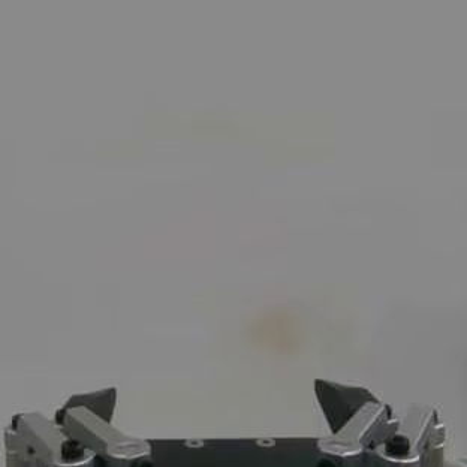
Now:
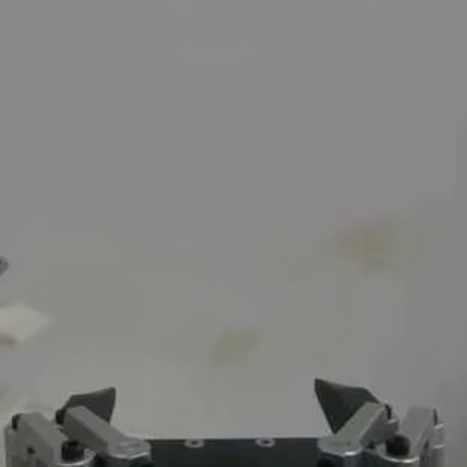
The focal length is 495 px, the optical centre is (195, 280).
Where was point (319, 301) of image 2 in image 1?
[238, 397]
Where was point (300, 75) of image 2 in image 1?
[181, 190]
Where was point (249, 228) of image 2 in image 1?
[158, 339]
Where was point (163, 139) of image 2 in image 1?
[62, 269]
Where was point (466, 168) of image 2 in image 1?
[347, 249]
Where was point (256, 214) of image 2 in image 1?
[162, 325]
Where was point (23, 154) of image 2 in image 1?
out of view
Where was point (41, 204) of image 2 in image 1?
out of view
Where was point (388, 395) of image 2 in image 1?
out of view
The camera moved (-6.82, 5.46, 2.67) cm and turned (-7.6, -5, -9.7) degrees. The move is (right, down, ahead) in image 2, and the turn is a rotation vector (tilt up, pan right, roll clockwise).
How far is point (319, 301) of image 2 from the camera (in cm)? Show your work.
Same point in image 1: (238, 397)
Lens distortion: small
Corrected for the turn = (238, 397) rotated by (7.6, 5, 9.7) degrees = (266, 340)
Disparity in x = 266 - 319 = -53 px
Pixels from centre = 266 - 195 = 71 px
Depth = (focal length × move right - pixels from centre × move ahead) / disparity = (495 × (-6.82) - 71 × 2.67) / (-53) = (-3375.9 - 189.57) / (-53) = -3565.47 / (-53) = 67.3 cm
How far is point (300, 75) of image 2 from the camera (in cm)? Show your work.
Same point in image 1: (181, 190)
Lens distortion: small
Corrected for the turn = (181, 190) rotated by (7.6, 5, 9.7) degrees = (246, 123)
Disparity in x = 246 - 300 = -54 px
Pixels from centre = 246 - 195 = 51 px
Depth = (focal length × move right - pixels from centre × move ahead) / disparity = (495 × (-6.82) - 51 × 2.67) / (-54) = (-3375.9 - 136.17) / (-54) = -3512.07 / (-54) = 65.0 cm
